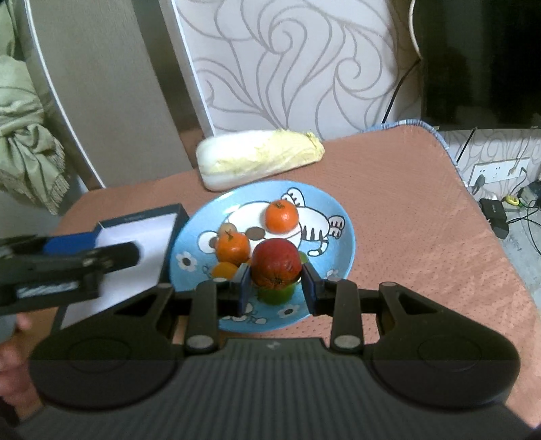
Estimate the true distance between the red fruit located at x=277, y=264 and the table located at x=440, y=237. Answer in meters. ~0.230 metres
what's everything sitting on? a brown tabletop
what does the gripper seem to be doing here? it seems to be picking up or putting down a round red fruit at a blue plate.
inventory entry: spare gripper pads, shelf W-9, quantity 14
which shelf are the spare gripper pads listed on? shelf W-9
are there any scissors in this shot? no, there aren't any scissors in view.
